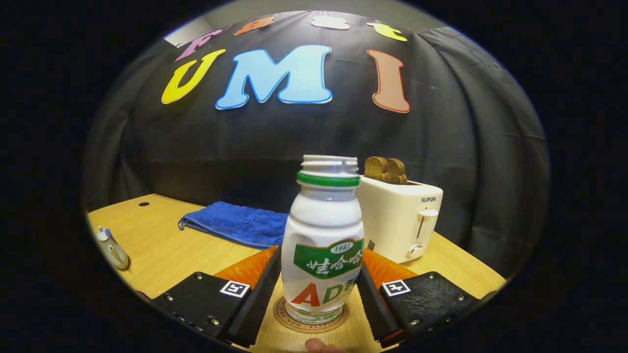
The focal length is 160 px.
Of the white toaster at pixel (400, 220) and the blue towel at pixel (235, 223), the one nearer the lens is the white toaster.
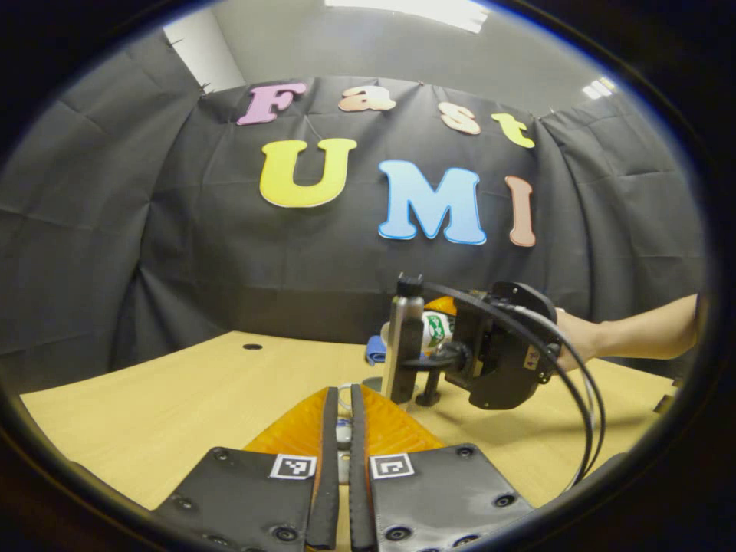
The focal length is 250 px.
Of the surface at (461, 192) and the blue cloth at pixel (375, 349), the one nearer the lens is the blue cloth at pixel (375, 349).
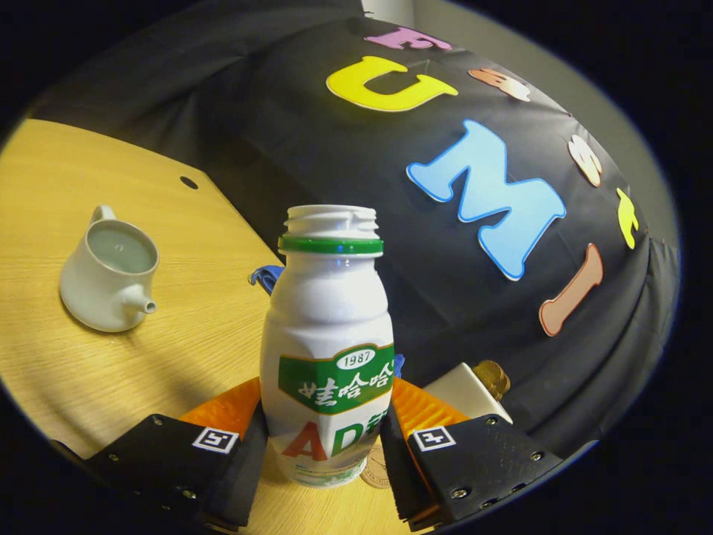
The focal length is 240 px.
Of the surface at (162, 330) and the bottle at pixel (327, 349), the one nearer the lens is the bottle at pixel (327, 349).
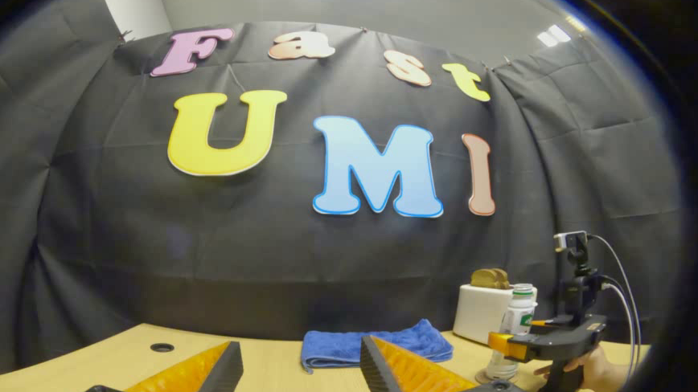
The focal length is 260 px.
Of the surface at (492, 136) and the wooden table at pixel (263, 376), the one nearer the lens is the wooden table at pixel (263, 376).
